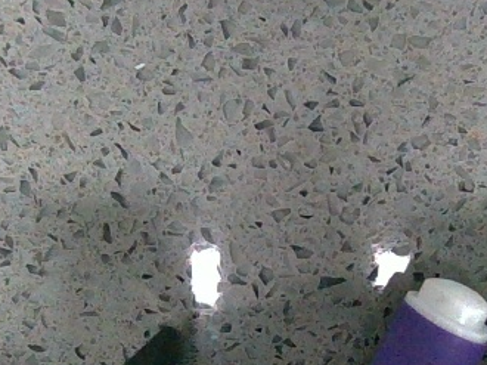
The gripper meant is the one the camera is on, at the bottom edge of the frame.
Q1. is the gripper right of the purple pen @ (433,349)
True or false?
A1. false

